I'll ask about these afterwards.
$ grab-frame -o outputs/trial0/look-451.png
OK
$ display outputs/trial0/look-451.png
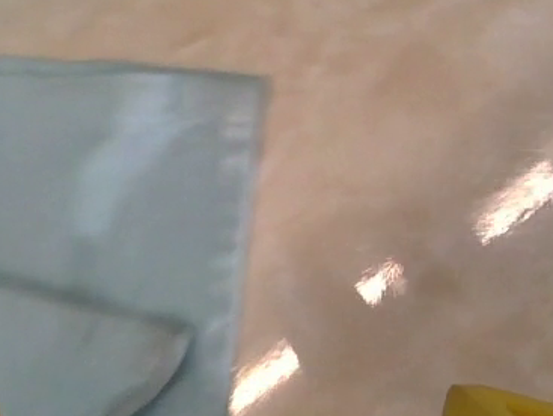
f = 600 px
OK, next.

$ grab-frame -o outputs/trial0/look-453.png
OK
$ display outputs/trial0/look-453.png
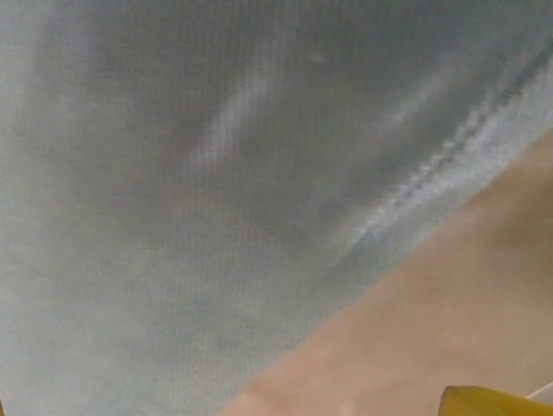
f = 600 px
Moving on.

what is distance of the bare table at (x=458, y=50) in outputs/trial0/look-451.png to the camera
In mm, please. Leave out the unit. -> 210
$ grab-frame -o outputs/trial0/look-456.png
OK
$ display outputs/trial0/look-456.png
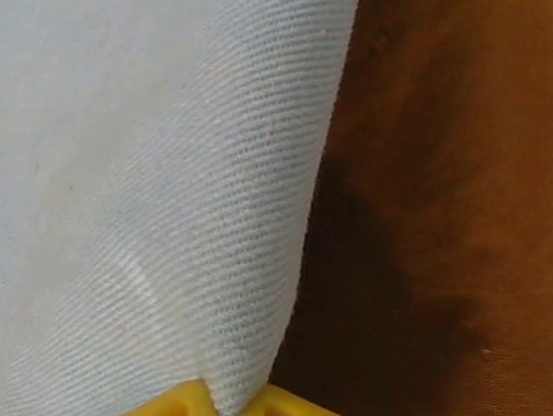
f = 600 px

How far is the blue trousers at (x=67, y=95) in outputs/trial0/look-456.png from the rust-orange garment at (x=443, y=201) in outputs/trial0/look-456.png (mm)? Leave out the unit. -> 119
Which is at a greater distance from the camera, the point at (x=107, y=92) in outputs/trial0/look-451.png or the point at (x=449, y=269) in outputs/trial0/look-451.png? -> point at (x=107, y=92) in outputs/trial0/look-451.png
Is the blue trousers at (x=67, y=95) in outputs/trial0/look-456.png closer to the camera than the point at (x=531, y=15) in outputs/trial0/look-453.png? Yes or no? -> No.
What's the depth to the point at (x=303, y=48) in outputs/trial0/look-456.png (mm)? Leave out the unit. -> 96
